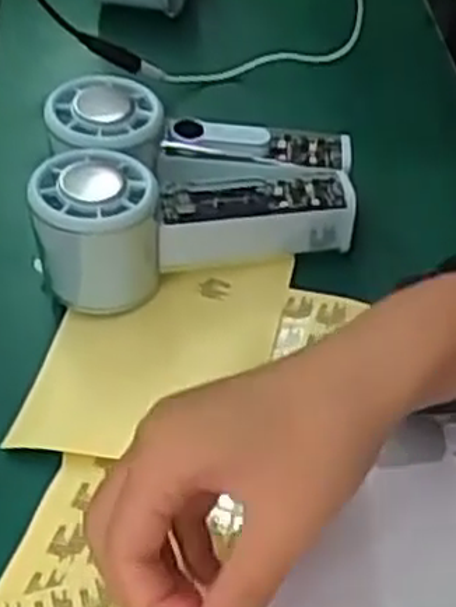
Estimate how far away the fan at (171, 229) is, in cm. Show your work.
Endpoints: (31, 223), (355, 223)
True span ≈ 16.0 cm
Span in the image = 355 − 31 = 324 px
Focal length ≈ 900 px
Distance from the camera = focal length × true span / span in the image = 900 × 16.0 / 324 = 44.4 cm
